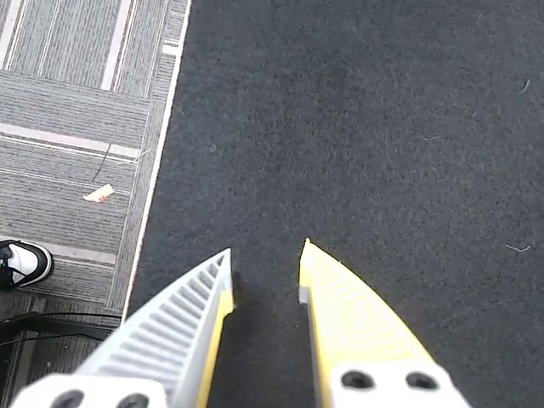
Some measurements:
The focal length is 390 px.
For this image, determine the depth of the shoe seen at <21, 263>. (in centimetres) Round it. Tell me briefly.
It's about 80 cm away.
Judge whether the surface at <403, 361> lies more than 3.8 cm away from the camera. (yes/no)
Yes
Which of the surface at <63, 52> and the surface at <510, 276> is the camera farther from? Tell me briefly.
That would be the surface at <63, 52>.
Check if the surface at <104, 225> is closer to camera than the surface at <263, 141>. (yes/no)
No
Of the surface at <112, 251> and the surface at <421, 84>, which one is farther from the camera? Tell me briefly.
The surface at <112, 251> is the more distant one.
